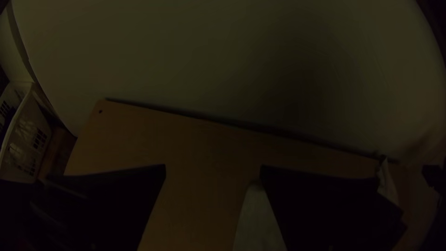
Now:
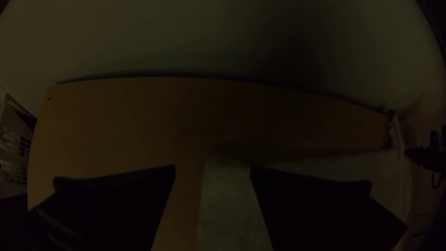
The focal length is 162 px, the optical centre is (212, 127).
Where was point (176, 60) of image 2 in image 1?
[227, 111]
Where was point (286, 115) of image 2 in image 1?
[297, 160]
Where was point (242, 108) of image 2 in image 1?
[269, 154]
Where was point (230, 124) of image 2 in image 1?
[261, 164]
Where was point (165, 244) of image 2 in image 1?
[209, 243]
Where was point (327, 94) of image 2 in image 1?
[328, 145]
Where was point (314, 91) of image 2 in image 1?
[318, 143]
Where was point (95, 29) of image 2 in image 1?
[171, 72]
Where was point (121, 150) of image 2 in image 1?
[183, 172]
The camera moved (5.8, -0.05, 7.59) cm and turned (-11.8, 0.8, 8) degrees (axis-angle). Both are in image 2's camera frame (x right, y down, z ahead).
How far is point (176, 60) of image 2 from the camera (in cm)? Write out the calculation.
In image 1: (227, 111)
Lens distortion: too large to triangulate
Depth ~ 18.7 cm
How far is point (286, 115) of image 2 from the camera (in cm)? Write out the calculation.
In image 1: (297, 160)
Lens distortion: too large to triangulate
Depth ~ 17.7 cm
